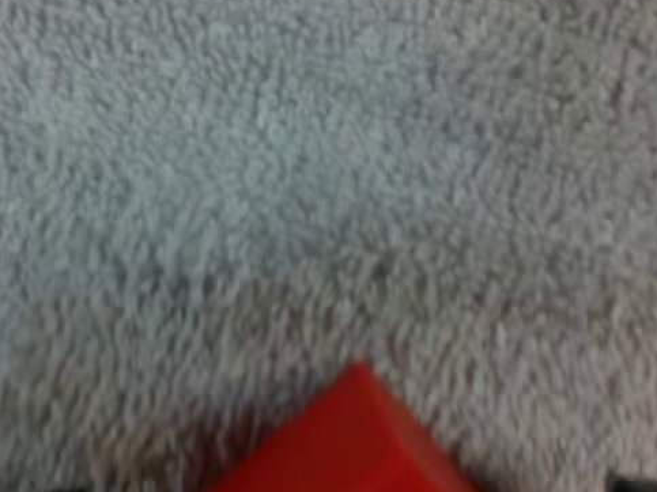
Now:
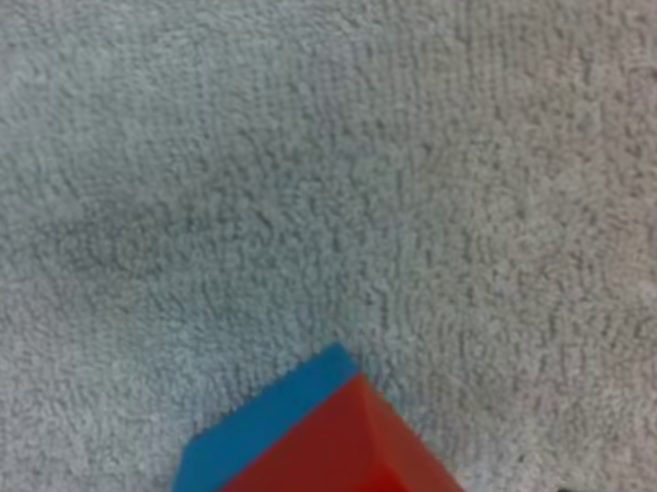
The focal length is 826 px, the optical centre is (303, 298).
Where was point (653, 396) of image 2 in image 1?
out of view
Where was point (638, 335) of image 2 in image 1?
out of view
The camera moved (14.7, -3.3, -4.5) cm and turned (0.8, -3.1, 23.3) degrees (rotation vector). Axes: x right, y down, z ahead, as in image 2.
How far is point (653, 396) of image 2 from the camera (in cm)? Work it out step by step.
In image 1: out of view, so can't triangulate
Depth by eye ≈ 18.1 cm
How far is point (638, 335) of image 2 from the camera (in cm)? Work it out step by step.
In image 1: out of view, so can't triangulate
Depth by eye ≈ 17.8 cm
